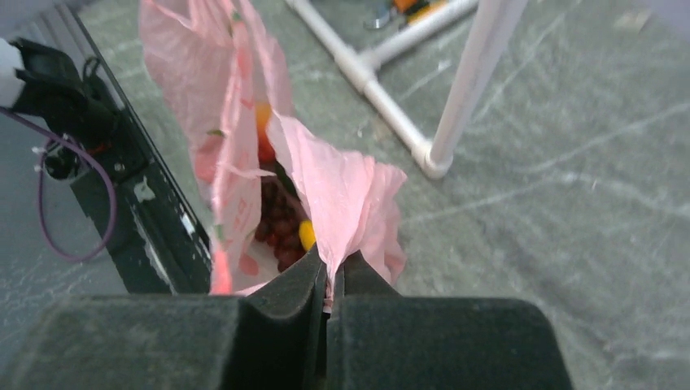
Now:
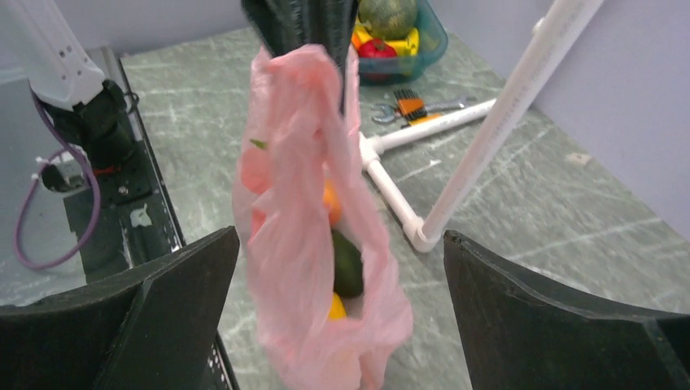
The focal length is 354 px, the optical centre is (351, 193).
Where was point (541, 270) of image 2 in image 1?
[578, 176]
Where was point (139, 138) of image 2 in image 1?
[121, 106]
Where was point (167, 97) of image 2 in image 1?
[136, 50]
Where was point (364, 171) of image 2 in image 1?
[360, 94]
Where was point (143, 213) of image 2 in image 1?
[145, 186]
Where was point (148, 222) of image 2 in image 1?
[151, 194]
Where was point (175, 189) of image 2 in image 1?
[169, 155]
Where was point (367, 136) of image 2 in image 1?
[359, 49]
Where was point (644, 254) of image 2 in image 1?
out of view
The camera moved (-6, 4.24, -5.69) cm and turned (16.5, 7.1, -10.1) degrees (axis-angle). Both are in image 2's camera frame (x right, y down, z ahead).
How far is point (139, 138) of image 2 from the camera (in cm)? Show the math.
Match in image 1: (121, 106)
Lens distortion: small
Without the rotation = (121, 106) rotated by (-16.5, -7.1, 10.1) degrees = (77, 162)
Disparity in x = 77 − 139 = -62 px
Pixels from centre = 77 − 351 = -274 px
Depth = (focal length × move right − pixels from centre × move ahead) / disparity = (354 × (-6) − (-274) × (-5.69)) / (-62) = (-2124 − 1559.06) / (-62) = -3683.06 / (-62) = 59.4 cm
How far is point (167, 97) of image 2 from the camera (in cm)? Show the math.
Match in image 1: (136, 50)
Lens distortion: small
Without the rotation = (136, 50) rotated by (-16.5, -7.1, 10.1) degrees = (114, 114)
Disparity in x = 114 − 167 = -53 px
Pixels from centre = 114 − 351 = -237 px
Depth = (focal length × move right − pixels from centre × move ahead) / disparity = (354 × (-6) − (-237) × (-5.69)) / (-53) = (-2124 − 1348.53) / (-53) = -3472.53 / (-53) = 65.5 cm
